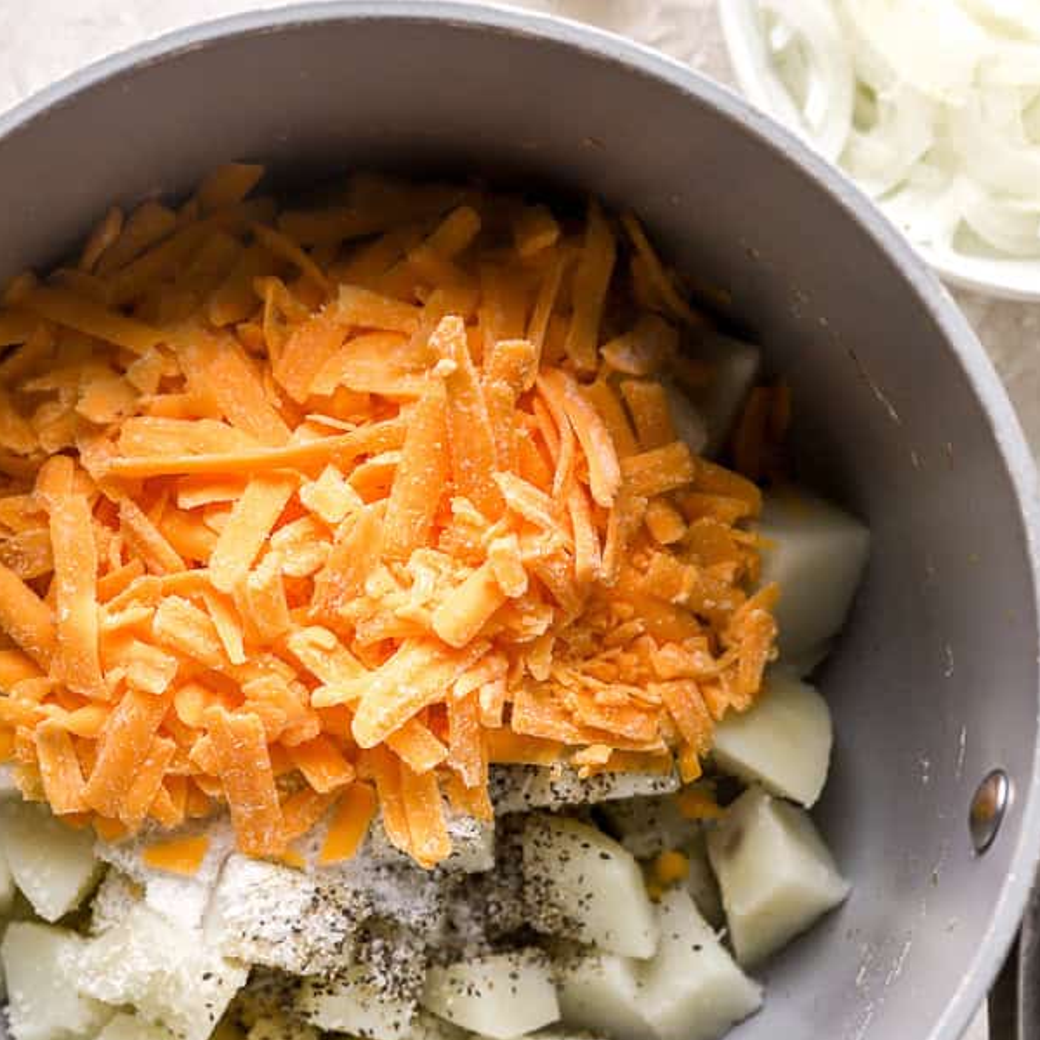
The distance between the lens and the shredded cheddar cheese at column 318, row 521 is 44.1 cm.
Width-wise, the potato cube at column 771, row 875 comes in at 2.7 cm.
